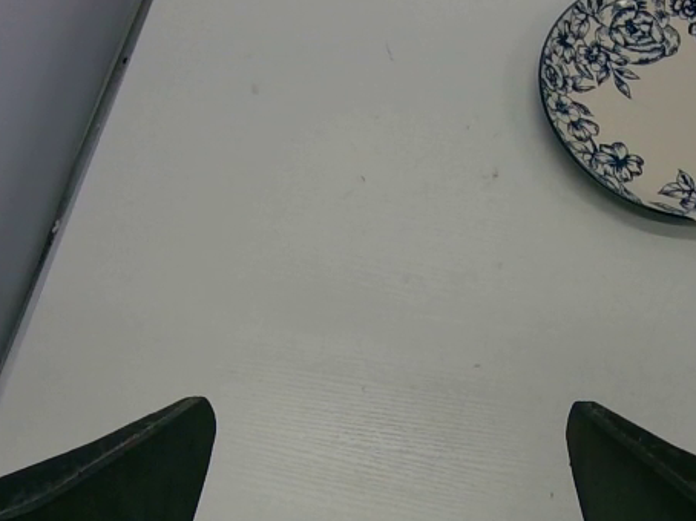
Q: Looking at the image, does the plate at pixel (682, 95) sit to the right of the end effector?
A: Yep.
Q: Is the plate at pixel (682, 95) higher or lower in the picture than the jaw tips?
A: Higher.
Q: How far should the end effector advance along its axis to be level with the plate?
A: Around 35.2 cm.
